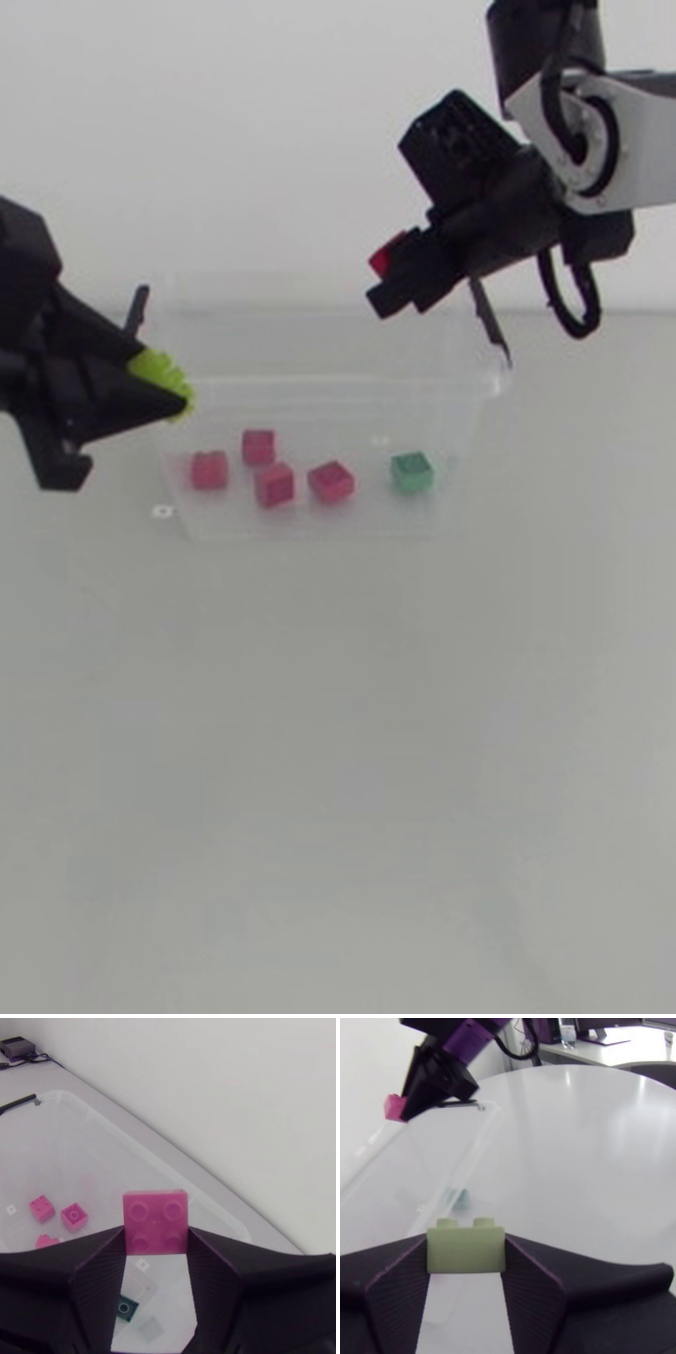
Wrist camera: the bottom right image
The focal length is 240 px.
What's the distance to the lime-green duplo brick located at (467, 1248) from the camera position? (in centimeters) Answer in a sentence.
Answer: Seen from the camera, the lime-green duplo brick located at (467, 1248) lies at a depth of 9.5 cm.
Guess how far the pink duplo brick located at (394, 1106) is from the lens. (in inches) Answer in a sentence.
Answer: From where the picture was taken, the pink duplo brick located at (394, 1106) is about 9.6 in away.
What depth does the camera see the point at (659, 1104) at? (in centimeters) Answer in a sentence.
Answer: Seen from the camera, the point at (659, 1104) lies at a depth of 58.5 cm.
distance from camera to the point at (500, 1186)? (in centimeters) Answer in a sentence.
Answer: The point at (500, 1186) is at a depth of 44.3 cm.
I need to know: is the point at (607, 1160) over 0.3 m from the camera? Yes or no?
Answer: Yes.
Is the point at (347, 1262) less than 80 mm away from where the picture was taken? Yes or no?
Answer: Yes.
